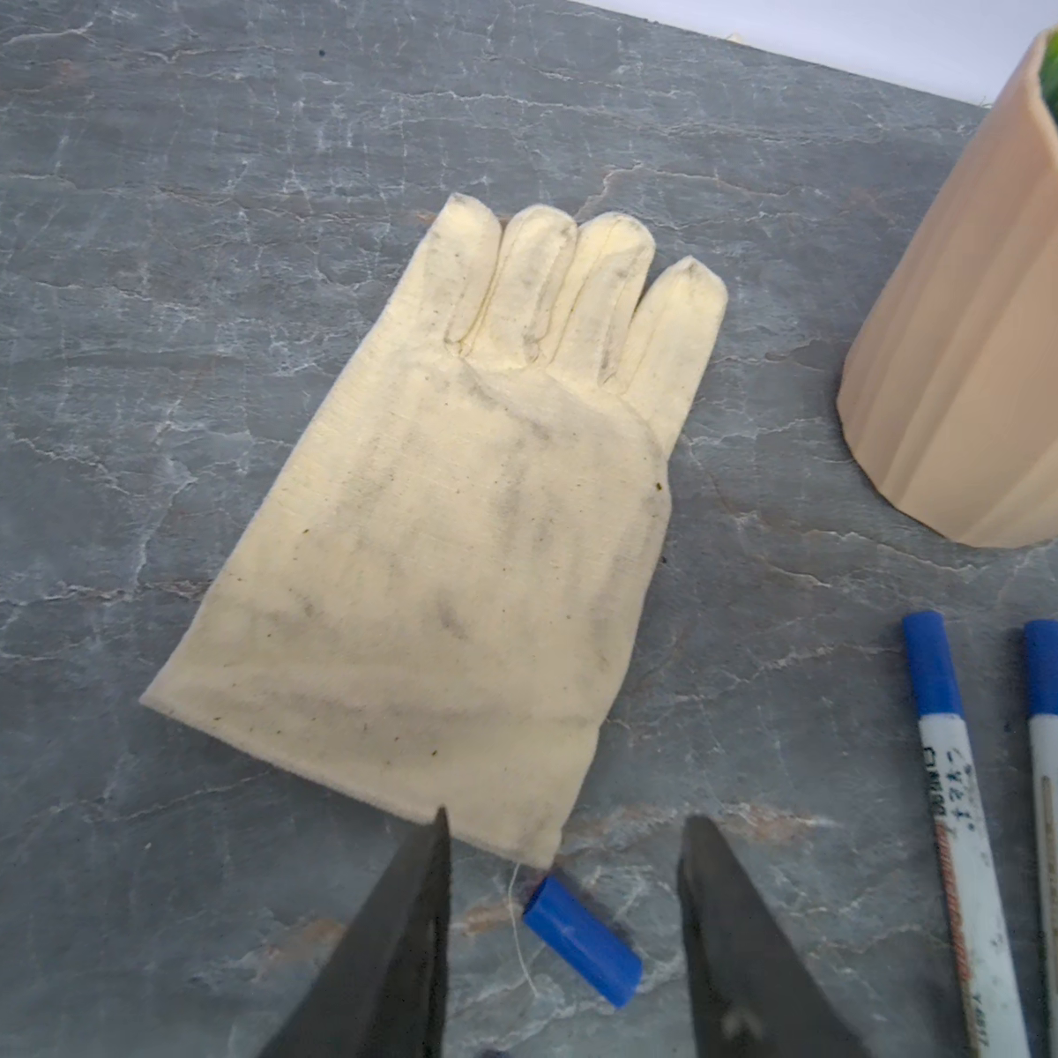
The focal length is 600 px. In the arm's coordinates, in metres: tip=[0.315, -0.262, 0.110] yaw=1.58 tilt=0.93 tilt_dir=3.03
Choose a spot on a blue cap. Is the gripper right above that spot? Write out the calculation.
Blue cap: pixel (553, 916)
Where the gripper would land: (499, 850)
Offset right in the image ≈ 0.016 m
Offset up in the image ≈ -0.015 m
Image right, in the arm's axes = (cos(yaw), sin(yaw)) = (cos(1.58), sin(1.58)) = (-0.009, 1.000)
Image up, in the arm's axes = (-sin(yaw), cos(yaw)) = (-1.000, -0.009)
Move = offset right · image right + offset up · image up = 0.016 · (-0.009, 1.000) + (-0.015) · (-1.000, -0.009) = (0.015, 0.016) m
Target = tip + move = (0.315, -0.262) + (0.015, 0.016) = (0.330, -0.246) m
Length of the move = √(0.015² + 0.016²) = 0.022 m
Lined up (within 0.02 m)? 0.022 ≥ 0.02, so no
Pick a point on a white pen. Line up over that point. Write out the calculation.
White pen: pixel (953, 784)
Where the gripper would land: (499, 850)
Offset right in the image ≈ 0.146 m
Offset up in the image ≈ 0.017 m
Image right, in the arm's axes = (cos(yaw), sin(yaw)) = (cos(1.58), sin(1.58)) = (-0.009, 1.000)
Image up, in the arm's axes = (-sin(yaw), cos(yaw)) = (-1.000, -0.009)
Move = offset right · image right + offset up · image up = 0.146 · (-0.009, 1.000) + 0.017 · (-1.000, -0.009) = (-0.018, 0.146) m
Target = tip + move = (0.315, -0.262) + (-0.018, 0.146) = (0.297, -0.116) m
Length of the move = √((-0.018)² + 0.146²) = 0.147 m
Lined up before moving (within 0.02 m)? 0.147 ≥ 0.02, so no
